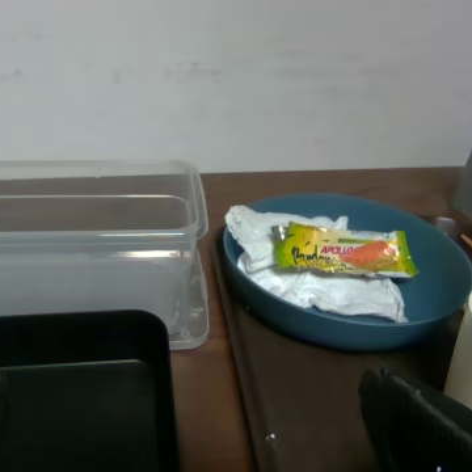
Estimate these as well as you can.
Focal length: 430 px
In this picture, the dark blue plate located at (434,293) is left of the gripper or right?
right
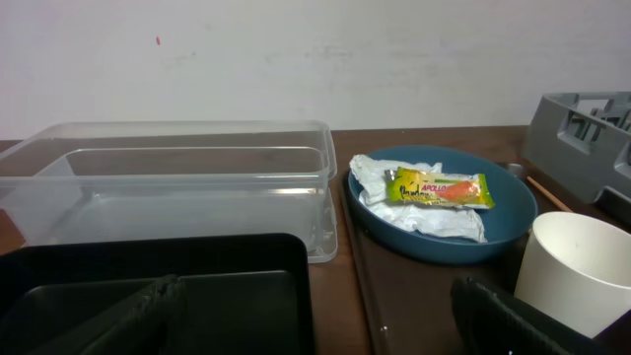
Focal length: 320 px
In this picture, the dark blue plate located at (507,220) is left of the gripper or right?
right
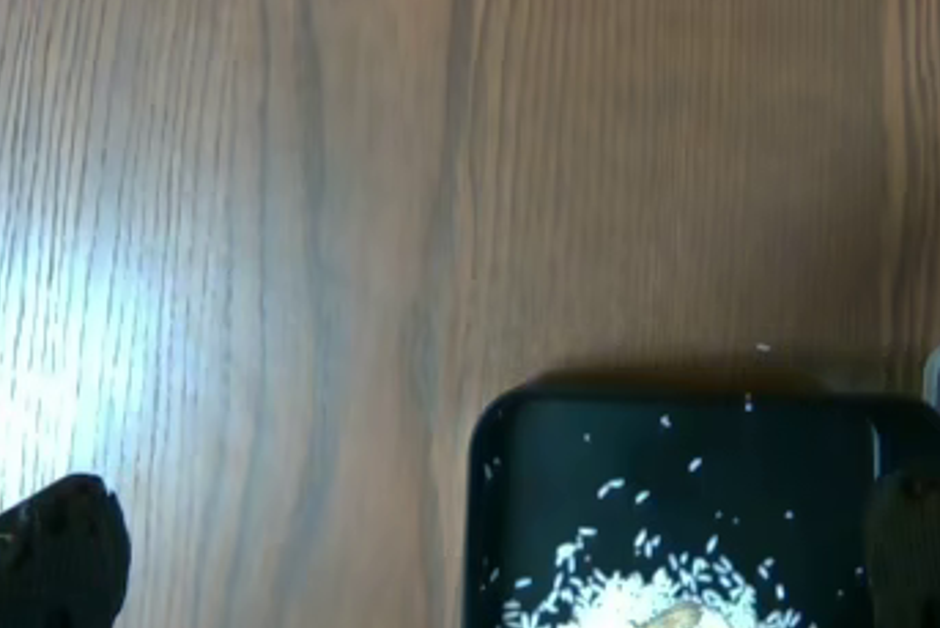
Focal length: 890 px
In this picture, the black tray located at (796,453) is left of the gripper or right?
right
